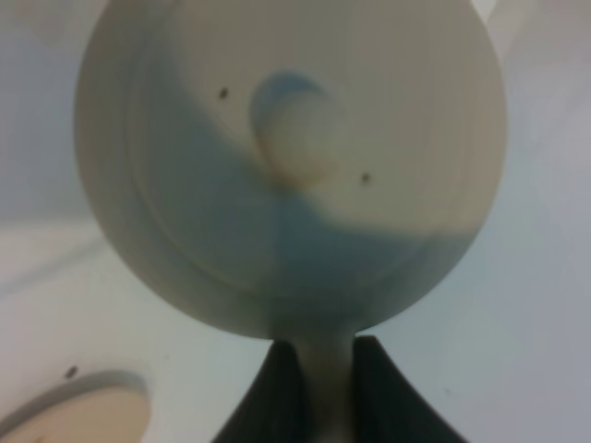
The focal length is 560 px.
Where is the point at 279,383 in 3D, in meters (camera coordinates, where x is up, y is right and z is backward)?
(-0.027, -0.003, -0.096)

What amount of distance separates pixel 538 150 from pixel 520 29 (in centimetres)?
9.0

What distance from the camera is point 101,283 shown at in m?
0.249

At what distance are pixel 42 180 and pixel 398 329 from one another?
29.5cm

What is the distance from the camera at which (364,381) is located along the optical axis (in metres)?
0.096

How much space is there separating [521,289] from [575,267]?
38 mm

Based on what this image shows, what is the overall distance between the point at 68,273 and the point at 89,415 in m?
0.094

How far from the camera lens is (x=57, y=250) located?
8.66 inches

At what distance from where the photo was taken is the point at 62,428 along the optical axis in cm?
27.5

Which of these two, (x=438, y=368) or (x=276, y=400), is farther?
(x=438, y=368)

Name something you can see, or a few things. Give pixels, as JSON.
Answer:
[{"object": "brown teapot", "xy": [278, 184]}, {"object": "domed lid", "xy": [300, 138]}]

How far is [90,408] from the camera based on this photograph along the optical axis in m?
0.283

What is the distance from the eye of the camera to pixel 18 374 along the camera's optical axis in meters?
0.245

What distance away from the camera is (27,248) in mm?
209

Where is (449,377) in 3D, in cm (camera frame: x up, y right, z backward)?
(-11.3, 11.0, -41.2)

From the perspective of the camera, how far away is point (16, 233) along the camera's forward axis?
20.1cm

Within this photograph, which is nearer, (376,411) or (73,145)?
(376,411)
